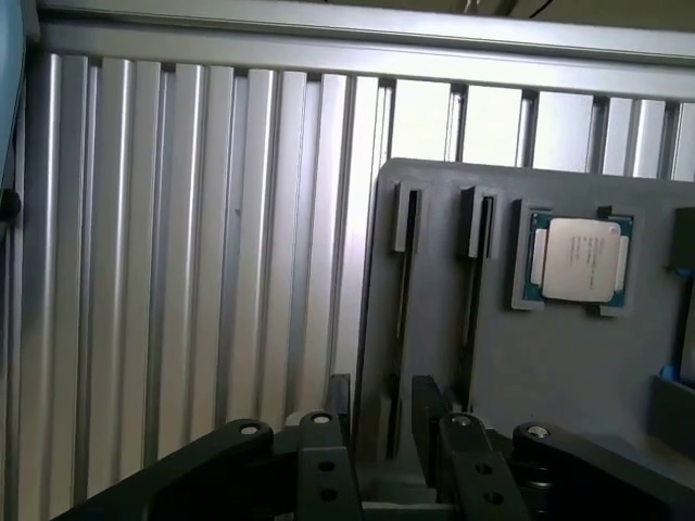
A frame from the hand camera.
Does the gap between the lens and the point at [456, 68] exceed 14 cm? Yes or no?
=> Yes.
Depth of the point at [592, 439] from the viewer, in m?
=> 0.234 m.
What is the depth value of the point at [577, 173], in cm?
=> 23.1 cm.
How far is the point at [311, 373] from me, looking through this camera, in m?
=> 0.244 m.
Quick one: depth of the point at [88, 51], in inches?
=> 9.2 in.
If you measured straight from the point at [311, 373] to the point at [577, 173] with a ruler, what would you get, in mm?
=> 184 mm.
